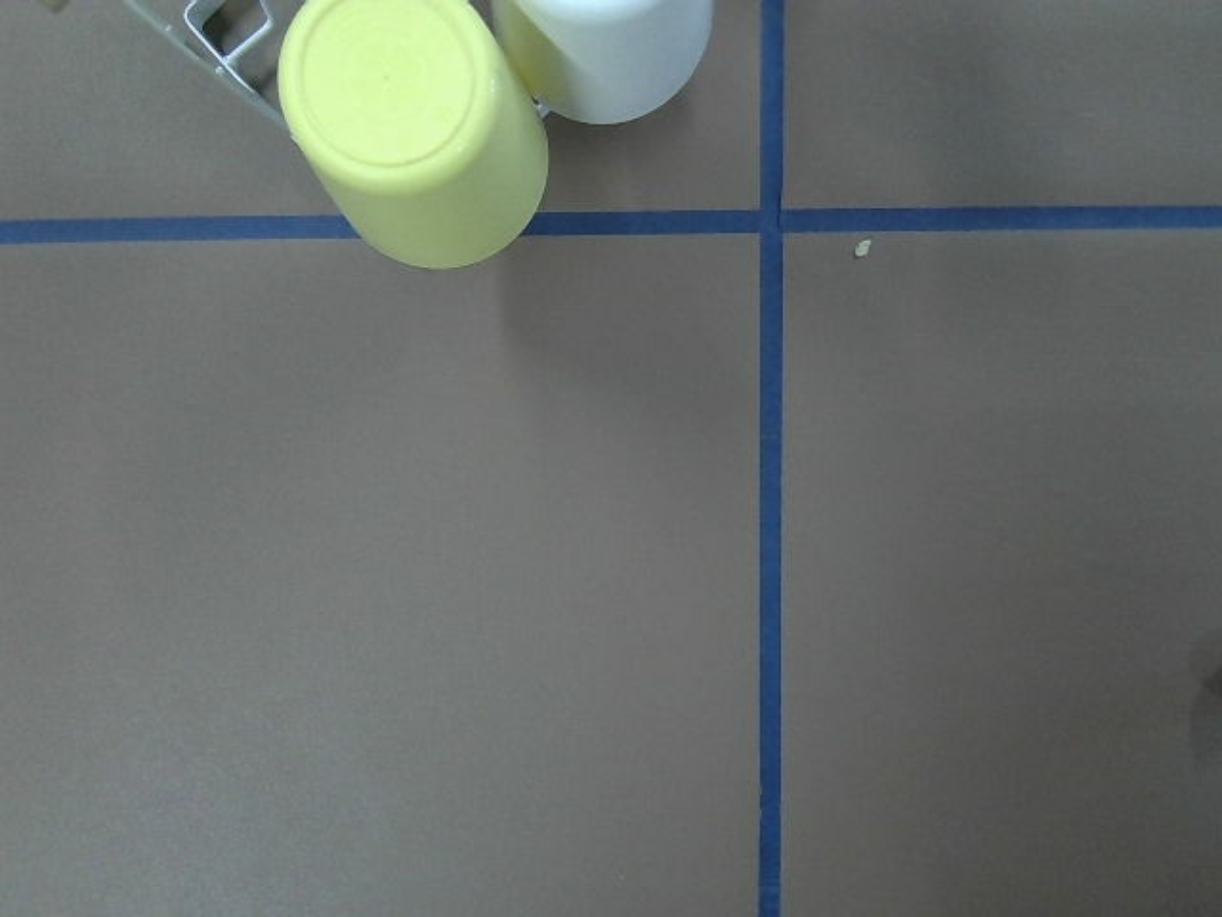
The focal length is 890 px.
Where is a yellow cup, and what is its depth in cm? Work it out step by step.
Pixel: (409, 113)
Endpoints: (320, 176), (507, 62)
Span in pixels = sqrt((507 - 320)^2 + (176 - 62)^2) = 219 px
Actual span ≈ 5.7 cm
Distance = focal length * actual span / span in pixels = 890 * 5.7 / 219 = 23.2 cm
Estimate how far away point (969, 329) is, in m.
0.384
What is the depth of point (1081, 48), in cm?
37.4
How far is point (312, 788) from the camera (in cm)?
39.9
